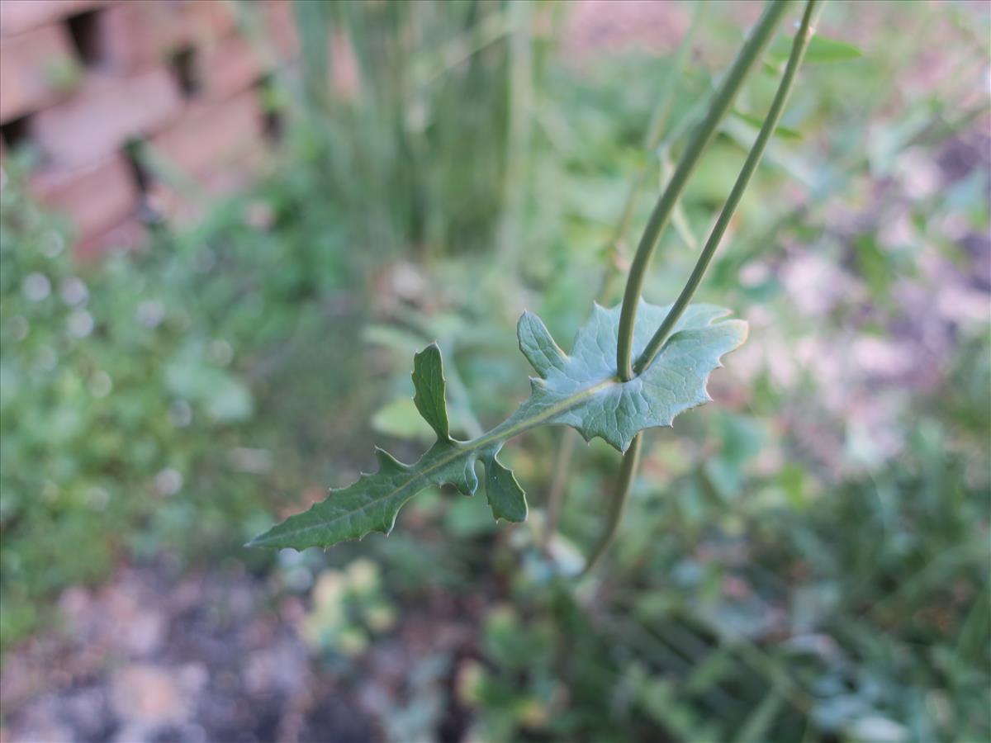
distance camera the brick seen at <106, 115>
50.6 inches.
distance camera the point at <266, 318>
50.8 inches.
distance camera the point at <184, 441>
43.3 inches.
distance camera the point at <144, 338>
44.7 inches.
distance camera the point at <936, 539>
34.7 inches.
